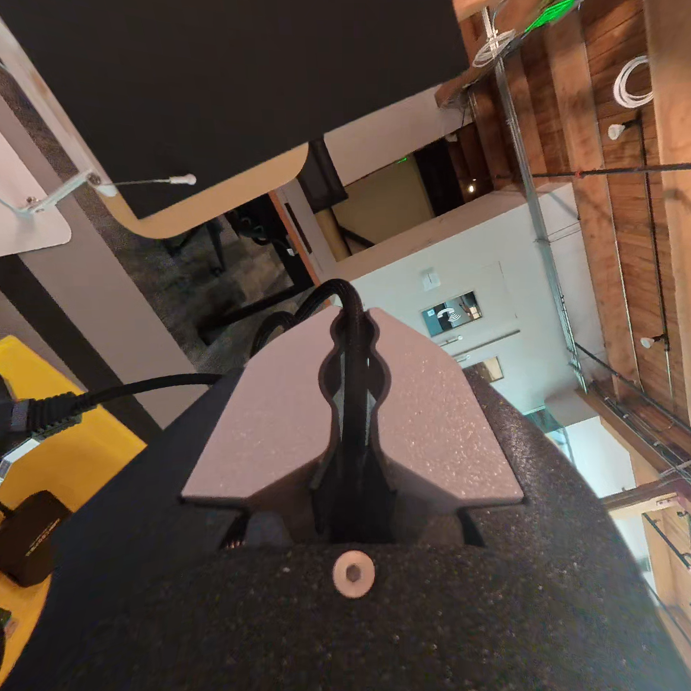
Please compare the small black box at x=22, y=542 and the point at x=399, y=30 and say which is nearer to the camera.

That's the small black box at x=22, y=542.

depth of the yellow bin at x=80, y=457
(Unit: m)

Close to 0.360m.

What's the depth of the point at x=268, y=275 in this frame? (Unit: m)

Its depth is about 3.229m.

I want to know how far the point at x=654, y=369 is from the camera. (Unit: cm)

The point at x=654, y=369 sits about 400.2cm away.

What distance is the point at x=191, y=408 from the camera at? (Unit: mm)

Maybe 85mm.

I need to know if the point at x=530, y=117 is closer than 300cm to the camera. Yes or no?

No

